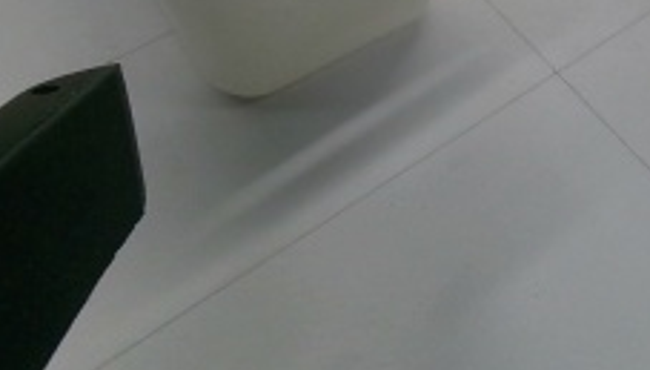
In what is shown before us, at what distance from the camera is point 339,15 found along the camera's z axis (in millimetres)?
191

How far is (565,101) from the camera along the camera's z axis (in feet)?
0.684

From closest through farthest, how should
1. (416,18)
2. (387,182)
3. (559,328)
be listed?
(559,328) → (387,182) → (416,18)

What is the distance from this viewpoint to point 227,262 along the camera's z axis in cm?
19.5

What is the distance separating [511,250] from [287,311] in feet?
0.229

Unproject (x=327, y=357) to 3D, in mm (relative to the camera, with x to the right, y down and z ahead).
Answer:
(2, 48, 181)

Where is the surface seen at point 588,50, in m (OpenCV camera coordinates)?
(0.097, -0.049, 0.216)

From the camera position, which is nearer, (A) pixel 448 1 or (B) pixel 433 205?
(B) pixel 433 205

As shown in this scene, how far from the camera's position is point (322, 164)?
0.205 m

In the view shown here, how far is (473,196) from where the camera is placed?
0.197 metres

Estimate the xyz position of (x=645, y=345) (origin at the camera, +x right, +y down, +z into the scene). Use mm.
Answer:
(94, 47, 175)

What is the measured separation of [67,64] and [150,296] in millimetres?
92

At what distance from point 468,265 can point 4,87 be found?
16.8cm

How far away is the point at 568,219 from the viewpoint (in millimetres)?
192

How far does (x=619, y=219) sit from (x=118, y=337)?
155 millimetres

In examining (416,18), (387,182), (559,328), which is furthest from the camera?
(416,18)

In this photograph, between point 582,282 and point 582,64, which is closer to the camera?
point 582,282

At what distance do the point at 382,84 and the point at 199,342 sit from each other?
102mm

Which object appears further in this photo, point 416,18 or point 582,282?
point 416,18

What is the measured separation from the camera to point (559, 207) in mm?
193

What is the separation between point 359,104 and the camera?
0.213 m

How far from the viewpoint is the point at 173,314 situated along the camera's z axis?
19.0 centimetres

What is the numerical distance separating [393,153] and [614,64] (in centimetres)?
8.9
